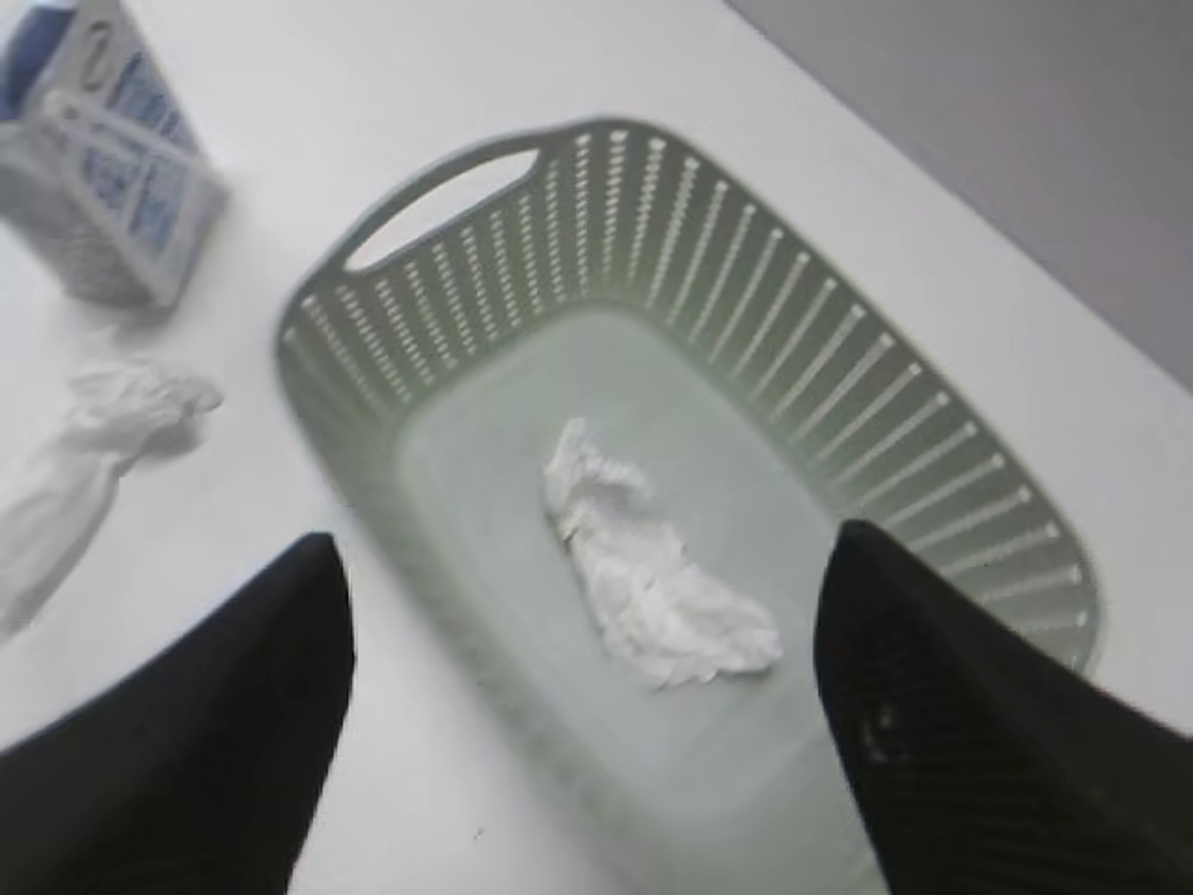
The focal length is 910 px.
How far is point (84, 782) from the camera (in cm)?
6.8
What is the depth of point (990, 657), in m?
0.086
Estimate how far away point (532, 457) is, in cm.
31.8
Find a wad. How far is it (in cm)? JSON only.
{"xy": [644, 569], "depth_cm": 29.4}
